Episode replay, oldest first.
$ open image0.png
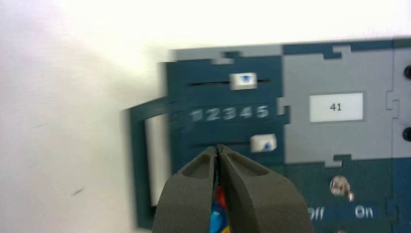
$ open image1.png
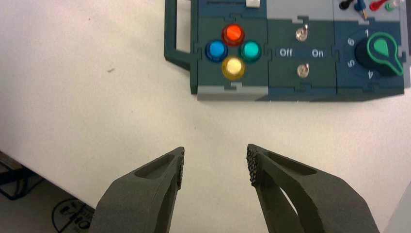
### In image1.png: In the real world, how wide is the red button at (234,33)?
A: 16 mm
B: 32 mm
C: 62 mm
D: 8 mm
B

